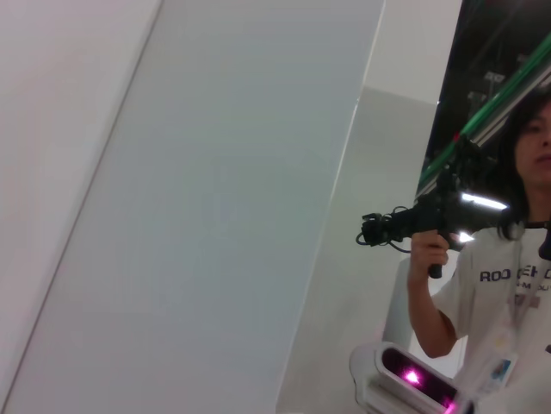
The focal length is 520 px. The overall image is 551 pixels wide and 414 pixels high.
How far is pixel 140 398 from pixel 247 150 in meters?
0.414

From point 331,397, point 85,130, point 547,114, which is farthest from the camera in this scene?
point 331,397

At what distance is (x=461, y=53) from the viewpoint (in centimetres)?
467.3

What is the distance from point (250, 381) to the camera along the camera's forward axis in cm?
79.4

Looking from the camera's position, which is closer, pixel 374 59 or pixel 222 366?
pixel 222 366

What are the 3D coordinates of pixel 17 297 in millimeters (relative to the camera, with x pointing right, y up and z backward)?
(-344, -121, -723)

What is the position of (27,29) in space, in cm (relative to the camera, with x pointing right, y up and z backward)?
(-26.3, 19.5, -57.5)

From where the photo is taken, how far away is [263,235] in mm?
837

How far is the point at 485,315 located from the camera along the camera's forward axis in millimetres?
1026

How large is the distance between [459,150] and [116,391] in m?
0.960

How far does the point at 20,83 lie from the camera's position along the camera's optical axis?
59.1 cm

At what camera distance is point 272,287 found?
82.2cm

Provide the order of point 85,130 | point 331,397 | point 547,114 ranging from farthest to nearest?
point 331,397 > point 547,114 > point 85,130

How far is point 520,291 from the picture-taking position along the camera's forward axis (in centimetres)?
97.8

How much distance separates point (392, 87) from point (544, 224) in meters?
1.056

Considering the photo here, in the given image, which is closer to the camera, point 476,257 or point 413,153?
point 476,257

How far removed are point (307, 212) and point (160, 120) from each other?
28.5 centimetres

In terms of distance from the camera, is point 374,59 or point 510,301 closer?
point 510,301

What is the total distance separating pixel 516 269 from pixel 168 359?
2.213 ft

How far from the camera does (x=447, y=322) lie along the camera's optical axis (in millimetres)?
1115

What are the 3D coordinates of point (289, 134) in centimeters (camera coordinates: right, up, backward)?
(3.3, 12.4, -87.3)

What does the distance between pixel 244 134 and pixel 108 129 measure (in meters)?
0.219

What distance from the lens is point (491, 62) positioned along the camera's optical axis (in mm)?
4641
